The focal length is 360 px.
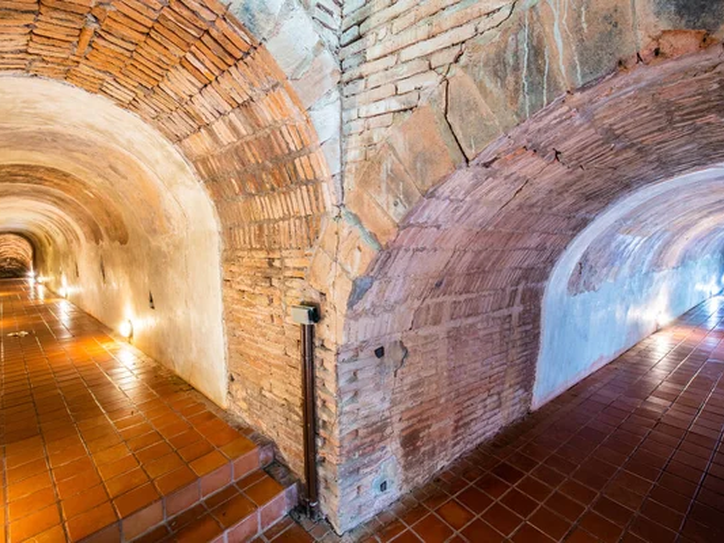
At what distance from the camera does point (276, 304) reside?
11.7 ft

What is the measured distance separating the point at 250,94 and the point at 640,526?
5000 millimetres

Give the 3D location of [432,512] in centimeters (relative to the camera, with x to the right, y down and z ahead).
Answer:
(68, 234, 345)

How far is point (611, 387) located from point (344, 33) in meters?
6.99

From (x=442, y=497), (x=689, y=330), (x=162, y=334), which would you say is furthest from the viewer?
(x=689, y=330)

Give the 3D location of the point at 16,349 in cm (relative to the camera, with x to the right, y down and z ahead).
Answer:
(-703, 159, 730)

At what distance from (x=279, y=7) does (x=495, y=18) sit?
4.29ft

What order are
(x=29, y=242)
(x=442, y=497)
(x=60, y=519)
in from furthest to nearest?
(x=29, y=242) > (x=442, y=497) > (x=60, y=519)

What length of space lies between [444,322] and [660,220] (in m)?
5.67

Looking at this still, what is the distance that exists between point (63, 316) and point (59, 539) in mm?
10388

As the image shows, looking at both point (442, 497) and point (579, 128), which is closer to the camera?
point (579, 128)

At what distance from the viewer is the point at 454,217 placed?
280 cm

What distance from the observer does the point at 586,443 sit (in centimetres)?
458

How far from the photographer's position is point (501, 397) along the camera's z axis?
471cm

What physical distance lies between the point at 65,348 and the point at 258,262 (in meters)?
6.54

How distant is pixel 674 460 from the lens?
423 centimetres

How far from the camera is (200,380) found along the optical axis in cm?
512

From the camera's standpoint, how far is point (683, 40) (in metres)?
1.42

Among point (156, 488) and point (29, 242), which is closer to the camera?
point (156, 488)

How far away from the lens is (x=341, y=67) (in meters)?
2.63

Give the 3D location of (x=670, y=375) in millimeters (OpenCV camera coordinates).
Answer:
(6072, 2045, 6982)

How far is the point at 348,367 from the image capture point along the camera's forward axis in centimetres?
305

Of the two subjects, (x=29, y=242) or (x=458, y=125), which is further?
(x=29, y=242)
